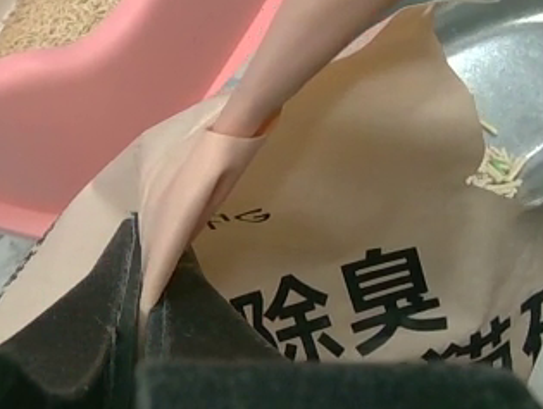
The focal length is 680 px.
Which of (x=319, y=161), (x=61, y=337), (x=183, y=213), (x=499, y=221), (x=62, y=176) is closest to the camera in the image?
(x=61, y=337)

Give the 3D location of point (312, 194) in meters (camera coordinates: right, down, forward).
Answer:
(0.009, -0.002, 0.148)

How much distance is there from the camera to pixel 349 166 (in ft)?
0.481

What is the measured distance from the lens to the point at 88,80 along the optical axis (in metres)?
0.261

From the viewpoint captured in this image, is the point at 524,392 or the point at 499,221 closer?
the point at 524,392

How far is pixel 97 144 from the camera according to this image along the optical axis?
0.921ft

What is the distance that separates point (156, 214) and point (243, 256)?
0.046m

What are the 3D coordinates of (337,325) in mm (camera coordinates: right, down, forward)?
(15, 29, 169)

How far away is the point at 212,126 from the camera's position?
0.105m

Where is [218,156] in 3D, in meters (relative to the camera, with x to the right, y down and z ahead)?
(-0.008, -0.007, 0.103)

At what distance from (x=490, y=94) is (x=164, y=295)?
13.4 centimetres

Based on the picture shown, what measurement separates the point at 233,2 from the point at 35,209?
0.440ft

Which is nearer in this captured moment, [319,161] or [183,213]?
[183,213]

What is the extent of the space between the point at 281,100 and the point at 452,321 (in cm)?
9.8

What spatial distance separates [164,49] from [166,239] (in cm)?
19.3

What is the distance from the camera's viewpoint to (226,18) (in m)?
0.309

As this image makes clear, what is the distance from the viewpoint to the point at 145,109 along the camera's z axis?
0.932ft

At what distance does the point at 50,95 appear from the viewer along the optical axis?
0.257 meters

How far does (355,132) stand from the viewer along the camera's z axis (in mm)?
143

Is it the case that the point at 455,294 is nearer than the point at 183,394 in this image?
No

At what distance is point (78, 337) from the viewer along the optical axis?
0.275ft

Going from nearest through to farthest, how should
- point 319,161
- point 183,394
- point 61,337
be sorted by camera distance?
1. point 183,394
2. point 61,337
3. point 319,161
